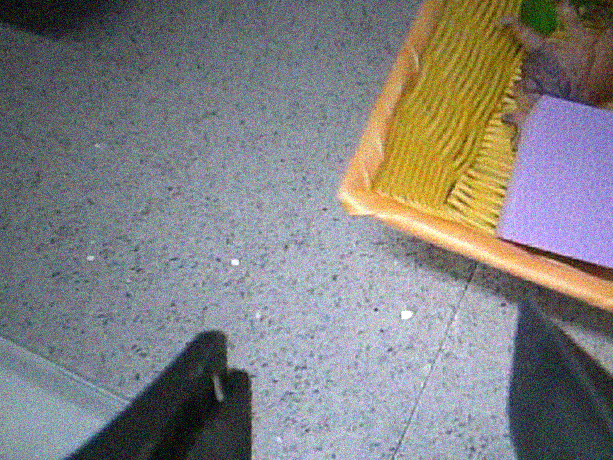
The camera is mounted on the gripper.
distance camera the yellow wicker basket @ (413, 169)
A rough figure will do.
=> Approximately 338 mm.
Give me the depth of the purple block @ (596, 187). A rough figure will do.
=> Maybe 288 mm.
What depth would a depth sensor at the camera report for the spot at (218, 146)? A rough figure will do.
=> Maybe 407 mm.
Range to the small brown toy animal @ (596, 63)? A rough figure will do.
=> It's roughly 351 mm from the lens.
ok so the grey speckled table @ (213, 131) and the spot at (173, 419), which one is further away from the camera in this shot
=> The grey speckled table @ (213, 131).
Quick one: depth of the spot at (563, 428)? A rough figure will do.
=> Looks like 90 mm.
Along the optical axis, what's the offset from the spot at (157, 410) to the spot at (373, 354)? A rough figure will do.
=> by 257 mm
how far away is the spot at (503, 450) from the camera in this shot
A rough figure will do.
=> Estimated at 323 mm.
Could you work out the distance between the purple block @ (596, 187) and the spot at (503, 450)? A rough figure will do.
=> About 118 mm, straight-line.
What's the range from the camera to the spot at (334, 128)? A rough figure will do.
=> That's 403 mm.
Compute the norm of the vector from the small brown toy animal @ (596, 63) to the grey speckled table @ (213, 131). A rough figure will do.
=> ~201 mm
